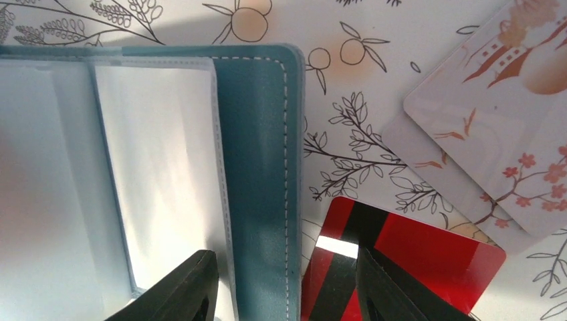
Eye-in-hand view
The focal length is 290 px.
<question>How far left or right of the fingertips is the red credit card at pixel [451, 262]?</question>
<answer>Right: 0.051 m.</answer>
